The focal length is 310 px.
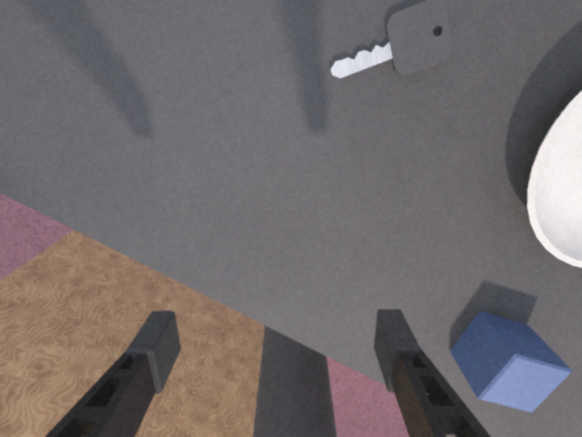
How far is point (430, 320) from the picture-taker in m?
0.195

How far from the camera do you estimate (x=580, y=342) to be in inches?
7.95

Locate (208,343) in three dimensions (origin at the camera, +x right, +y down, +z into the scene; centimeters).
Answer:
(-16.0, 24.3, 60.6)

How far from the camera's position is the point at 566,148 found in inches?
5.83

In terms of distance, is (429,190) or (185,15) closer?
(185,15)

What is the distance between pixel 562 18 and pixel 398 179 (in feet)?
0.298

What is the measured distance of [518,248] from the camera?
6.85 inches

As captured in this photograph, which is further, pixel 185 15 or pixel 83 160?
pixel 83 160

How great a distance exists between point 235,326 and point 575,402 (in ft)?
1.879

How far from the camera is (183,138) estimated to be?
0.493ft

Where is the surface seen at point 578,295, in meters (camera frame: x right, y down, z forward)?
(0.172, 0.046, 0.187)

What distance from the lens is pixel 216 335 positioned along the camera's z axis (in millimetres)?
634

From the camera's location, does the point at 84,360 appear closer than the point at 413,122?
No

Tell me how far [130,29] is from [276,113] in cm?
7.0

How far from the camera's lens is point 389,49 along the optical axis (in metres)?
0.132

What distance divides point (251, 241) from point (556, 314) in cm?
19.3

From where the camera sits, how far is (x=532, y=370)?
0.163m

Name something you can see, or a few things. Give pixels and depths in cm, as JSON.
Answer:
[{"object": "key", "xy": [406, 42], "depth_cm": 13.1}, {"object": "cube", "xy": [507, 362], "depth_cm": 16.2}]
